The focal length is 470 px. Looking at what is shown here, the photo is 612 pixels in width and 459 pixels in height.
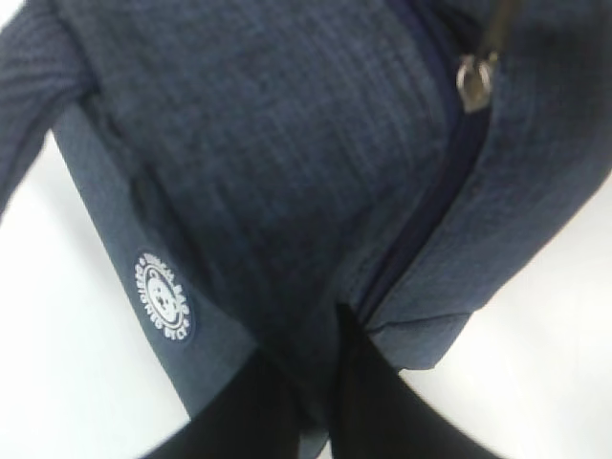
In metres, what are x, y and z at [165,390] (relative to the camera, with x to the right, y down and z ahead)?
(-0.071, 0.089, 0.239)

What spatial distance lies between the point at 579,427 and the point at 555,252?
0.095 m

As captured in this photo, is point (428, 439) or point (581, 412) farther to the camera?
point (581, 412)

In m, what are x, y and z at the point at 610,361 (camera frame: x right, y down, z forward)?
(0.166, 0.081, 0.259)

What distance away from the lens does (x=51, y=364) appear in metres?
0.241

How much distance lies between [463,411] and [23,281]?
242mm

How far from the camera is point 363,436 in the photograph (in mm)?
67

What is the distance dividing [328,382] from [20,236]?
24.2cm

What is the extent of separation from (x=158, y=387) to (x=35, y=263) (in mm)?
97

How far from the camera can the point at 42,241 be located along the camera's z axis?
26.4 cm

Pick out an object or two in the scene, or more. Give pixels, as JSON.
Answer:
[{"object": "round white logo", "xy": [163, 309]}]

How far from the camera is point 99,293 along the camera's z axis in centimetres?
25.5

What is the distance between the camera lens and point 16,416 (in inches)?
9.09

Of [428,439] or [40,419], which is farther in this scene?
[40,419]

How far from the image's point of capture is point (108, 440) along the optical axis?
0.752ft

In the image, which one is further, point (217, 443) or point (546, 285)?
point (546, 285)

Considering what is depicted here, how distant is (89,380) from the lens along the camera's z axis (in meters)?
0.239

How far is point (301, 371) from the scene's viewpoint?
0.285 ft
